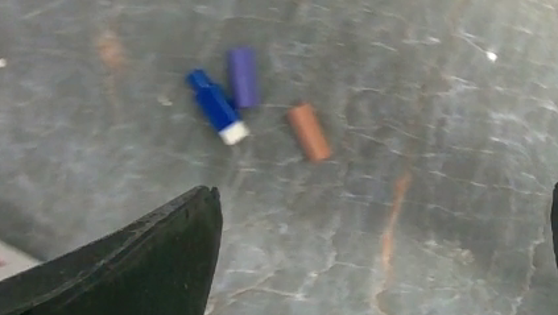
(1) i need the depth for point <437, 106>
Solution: 29.8 cm.
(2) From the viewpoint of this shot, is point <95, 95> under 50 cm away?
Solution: Yes.
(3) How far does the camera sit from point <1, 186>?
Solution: 32.9 cm.
